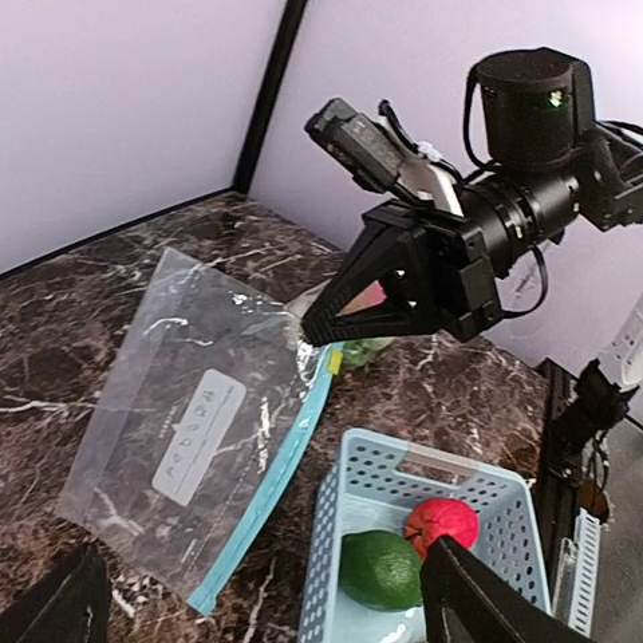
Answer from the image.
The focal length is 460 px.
From the wrist camera view, is the small red fruit on the gripper's left side? (Y/N) N.
Lateral shift needed to align the end effector with the light blue basket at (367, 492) in millimeters? 106 to the right
Camera-to-light blue basket range in millimeters? 426
How far ahead of the fingertips is the small red fruit, measured along the gripper's pointing direction in millimeters? 200
